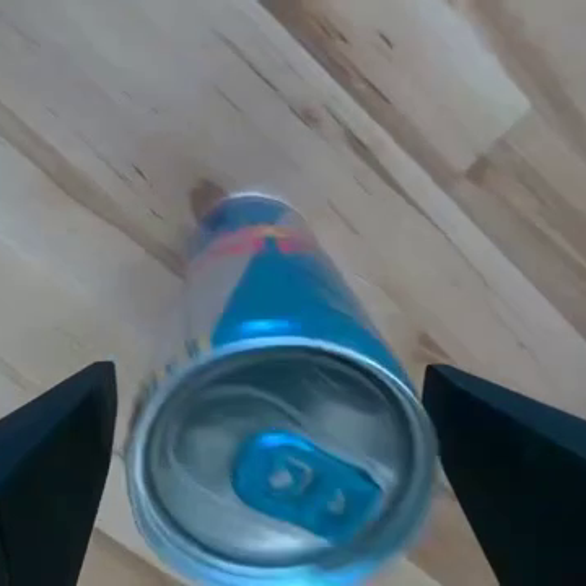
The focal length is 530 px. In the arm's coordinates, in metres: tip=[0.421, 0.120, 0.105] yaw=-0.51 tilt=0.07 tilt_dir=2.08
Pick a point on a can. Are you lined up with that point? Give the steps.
Can: at (282, 446)
Spot straight below the gripper: (283, 385)
Error right in the picture: about -0.001 m
Error up in the picture: about 0.000 m
Picture right, in the arm's axes = (cos(yaw), sin(yaw)) = (cos(-0.51), sin(-0.51)) = (0.873, -0.488)
Picture up, in the arm's axes = (-sin(yaw), cos(yaw)) = (0.488, 0.873)
Move = error right * picture right + error up * picture up = -0.001 * (0.873, -0.488) + 0.000 * (0.488, 0.873) = (-0.001, 0.000) m
Goal = tip + move = (0.421, 0.120) + (-0.001, 0.000) = (0.420, 0.120) m
Distance to move = sqrt((-0.001)^2 + 0.000^2) = 0.001 m
Lined up (within 0.02 m)? 0.001 < 0.02, so yes
